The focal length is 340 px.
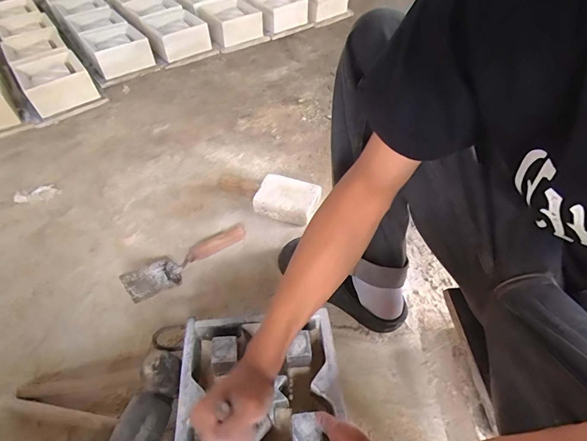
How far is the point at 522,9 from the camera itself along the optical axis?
202 millimetres

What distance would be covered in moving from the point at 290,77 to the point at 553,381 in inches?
51.17

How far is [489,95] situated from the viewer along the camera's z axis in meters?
0.249

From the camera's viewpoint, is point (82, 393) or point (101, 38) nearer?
point (82, 393)

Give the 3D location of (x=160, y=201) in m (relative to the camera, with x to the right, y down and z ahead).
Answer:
(-0.339, -0.048, 0.868)

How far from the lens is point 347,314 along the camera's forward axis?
2.208ft

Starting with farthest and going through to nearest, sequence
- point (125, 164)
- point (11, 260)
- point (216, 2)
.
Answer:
1. point (216, 2)
2. point (125, 164)
3. point (11, 260)

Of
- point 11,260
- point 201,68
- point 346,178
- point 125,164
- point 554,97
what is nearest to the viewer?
point 554,97

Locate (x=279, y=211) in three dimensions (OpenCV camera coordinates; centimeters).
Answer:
(-3.4, -2.1, 79.7)

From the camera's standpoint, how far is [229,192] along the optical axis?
85.8cm

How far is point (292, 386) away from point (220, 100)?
1009 mm

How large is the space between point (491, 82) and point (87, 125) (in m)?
1.196

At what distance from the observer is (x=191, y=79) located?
51.92 inches

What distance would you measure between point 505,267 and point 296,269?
0.224m

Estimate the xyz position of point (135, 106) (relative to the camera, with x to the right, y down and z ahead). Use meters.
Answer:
(-0.541, -0.390, 1.165)

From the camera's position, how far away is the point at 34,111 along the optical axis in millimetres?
1097

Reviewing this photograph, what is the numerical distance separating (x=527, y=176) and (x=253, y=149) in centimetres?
82.9

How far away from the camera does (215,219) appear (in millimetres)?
823

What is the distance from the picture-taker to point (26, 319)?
686 mm

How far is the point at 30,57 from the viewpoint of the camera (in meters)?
1.152

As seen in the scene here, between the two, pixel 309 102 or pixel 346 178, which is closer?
pixel 346 178

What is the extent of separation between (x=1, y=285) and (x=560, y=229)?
98.3 cm

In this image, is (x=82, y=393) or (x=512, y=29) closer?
(x=512, y=29)
